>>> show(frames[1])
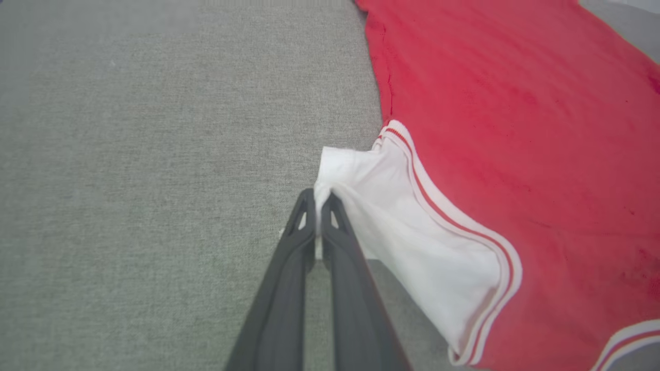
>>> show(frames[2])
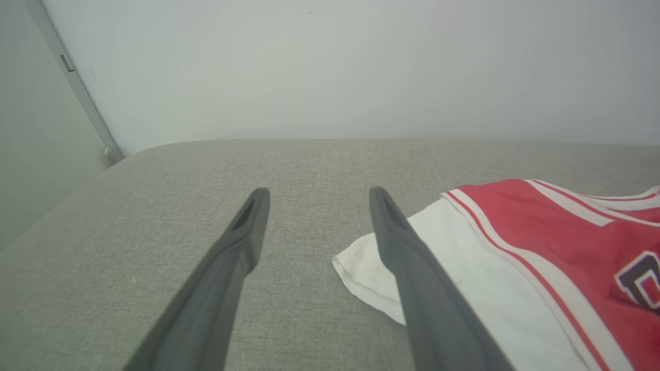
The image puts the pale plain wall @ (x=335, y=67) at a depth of 51 centimetres.
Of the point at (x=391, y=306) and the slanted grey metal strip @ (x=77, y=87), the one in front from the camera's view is the point at (x=391, y=306).
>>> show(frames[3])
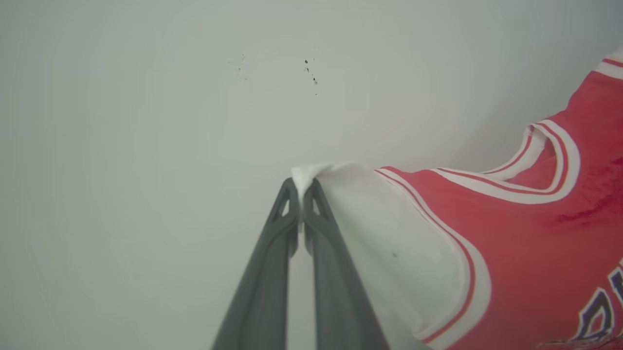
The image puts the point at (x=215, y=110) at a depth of 35 centimetres.
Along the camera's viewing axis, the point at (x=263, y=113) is 36 centimetres out.
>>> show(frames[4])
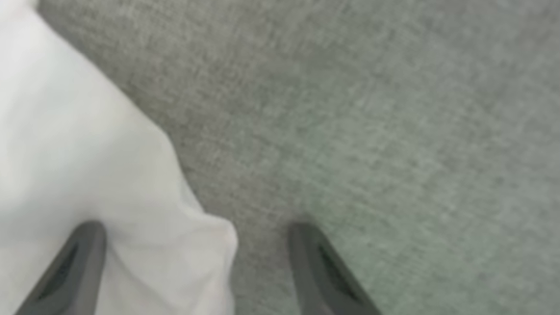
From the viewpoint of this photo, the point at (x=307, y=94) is 9 centimetres away.
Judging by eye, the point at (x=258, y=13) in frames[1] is 24 centimetres from the camera.
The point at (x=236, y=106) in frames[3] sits 35 centimetres from the camera.
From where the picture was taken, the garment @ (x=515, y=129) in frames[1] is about 19 centimetres away.
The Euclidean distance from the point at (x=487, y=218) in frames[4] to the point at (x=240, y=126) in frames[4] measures 6 centimetres.
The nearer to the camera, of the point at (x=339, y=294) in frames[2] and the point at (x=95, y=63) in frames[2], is the point at (x=339, y=294) in frames[2].
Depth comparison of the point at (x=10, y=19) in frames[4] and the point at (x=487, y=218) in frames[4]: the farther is the point at (x=487, y=218) in frames[4].
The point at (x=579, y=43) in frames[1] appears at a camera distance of 26 centimetres.
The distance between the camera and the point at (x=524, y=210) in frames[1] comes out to 16 centimetres.
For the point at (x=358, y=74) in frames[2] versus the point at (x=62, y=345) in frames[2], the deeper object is the point at (x=358, y=74) in frames[2].
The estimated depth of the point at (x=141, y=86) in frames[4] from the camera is 8 centimetres.
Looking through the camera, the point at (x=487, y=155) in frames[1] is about 18 centimetres away.
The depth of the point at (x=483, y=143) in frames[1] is 18 centimetres.
